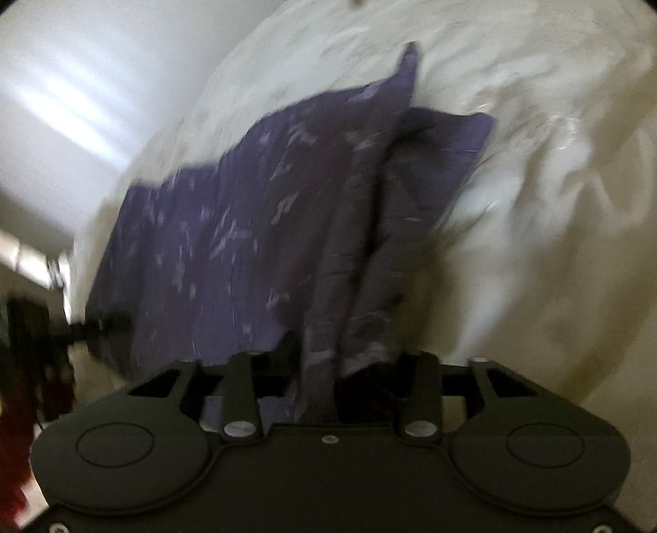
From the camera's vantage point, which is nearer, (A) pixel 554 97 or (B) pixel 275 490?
(B) pixel 275 490

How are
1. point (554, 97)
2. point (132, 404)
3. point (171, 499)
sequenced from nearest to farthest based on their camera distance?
point (171, 499), point (132, 404), point (554, 97)

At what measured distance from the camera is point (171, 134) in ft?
2.35

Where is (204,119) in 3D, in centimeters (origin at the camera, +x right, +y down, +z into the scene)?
(-29.2, -35.1, 57.8)

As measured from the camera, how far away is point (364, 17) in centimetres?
37.7

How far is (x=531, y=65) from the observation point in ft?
0.57

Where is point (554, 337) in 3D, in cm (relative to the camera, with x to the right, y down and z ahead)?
(9.9, 2.8, 10.9)

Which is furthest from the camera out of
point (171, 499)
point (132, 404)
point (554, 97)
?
point (554, 97)

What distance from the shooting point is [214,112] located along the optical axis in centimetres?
56.1

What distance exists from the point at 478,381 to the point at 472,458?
34 millimetres

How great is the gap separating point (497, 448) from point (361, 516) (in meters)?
0.03

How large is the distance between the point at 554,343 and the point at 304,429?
0.378 ft

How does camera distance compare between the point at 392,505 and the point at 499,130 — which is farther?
the point at 499,130

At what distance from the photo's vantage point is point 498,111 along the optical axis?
181 millimetres

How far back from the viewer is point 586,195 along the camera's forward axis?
4.85 inches

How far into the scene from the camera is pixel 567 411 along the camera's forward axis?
50 millimetres

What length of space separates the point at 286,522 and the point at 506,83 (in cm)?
28.7

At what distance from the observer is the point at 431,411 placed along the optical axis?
64 mm

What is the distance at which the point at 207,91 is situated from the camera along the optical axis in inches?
28.00

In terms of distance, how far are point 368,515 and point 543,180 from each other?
7.34 inches

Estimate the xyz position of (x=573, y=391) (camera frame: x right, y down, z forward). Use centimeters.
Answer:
(10.3, 5.0, 9.4)

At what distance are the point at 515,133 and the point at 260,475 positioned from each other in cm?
22.8

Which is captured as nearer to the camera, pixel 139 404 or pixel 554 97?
pixel 139 404
